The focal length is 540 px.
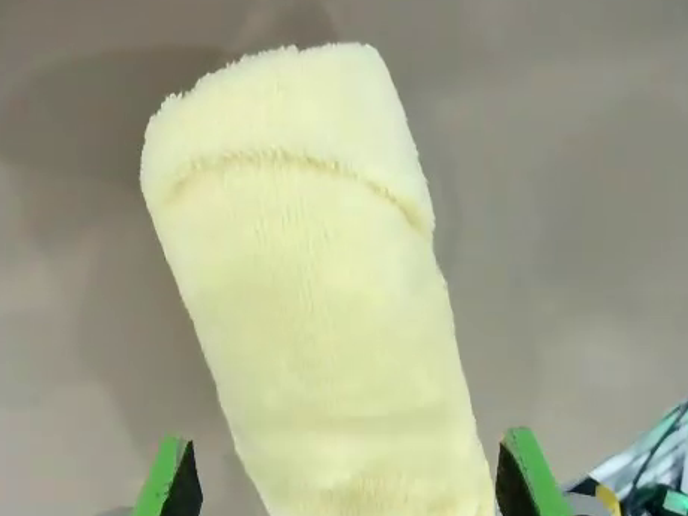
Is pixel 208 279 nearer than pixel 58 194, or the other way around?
pixel 208 279

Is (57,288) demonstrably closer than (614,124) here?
Yes

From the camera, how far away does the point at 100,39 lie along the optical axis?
166 millimetres

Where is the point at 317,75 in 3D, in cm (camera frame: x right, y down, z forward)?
(-0.6, -4.3, 12.2)

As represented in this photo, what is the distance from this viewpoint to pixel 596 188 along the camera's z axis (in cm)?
24.3

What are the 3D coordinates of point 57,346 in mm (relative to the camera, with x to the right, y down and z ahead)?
(-106, 31, 179)

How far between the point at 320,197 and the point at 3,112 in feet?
0.41

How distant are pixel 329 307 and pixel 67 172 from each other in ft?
0.35

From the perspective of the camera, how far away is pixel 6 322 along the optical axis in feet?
0.56

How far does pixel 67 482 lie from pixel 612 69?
31.1 centimetres

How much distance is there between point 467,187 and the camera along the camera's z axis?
0.22 meters

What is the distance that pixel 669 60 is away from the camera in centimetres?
24.7

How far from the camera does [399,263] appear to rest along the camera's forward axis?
0.14 meters

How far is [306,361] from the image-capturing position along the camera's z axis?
139 mm

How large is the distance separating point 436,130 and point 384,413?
11.9cm

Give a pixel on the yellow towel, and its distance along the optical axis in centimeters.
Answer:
[311,349], 13.7 centimeters

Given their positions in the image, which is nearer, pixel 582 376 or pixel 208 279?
pixel 208 279

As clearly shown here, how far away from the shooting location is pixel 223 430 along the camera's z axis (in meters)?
0.20
